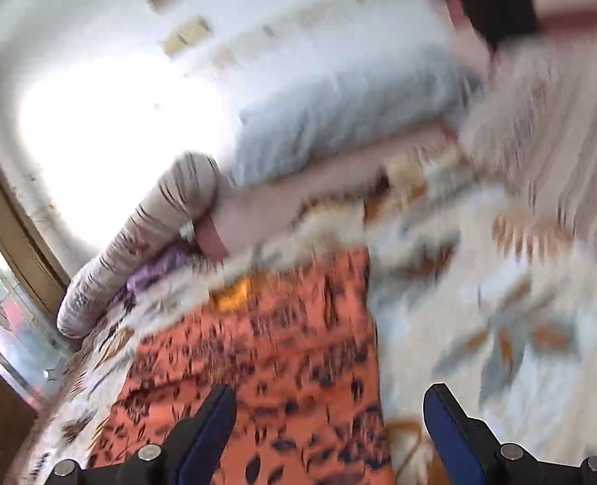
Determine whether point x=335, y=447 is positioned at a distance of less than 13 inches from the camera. Yep
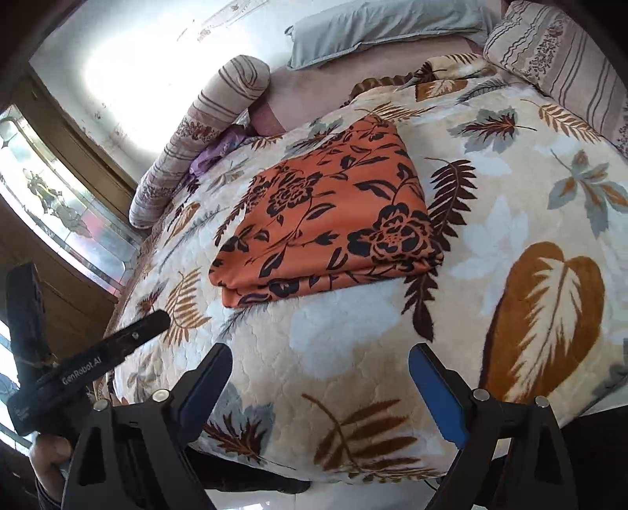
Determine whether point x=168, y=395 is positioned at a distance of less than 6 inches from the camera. Yep
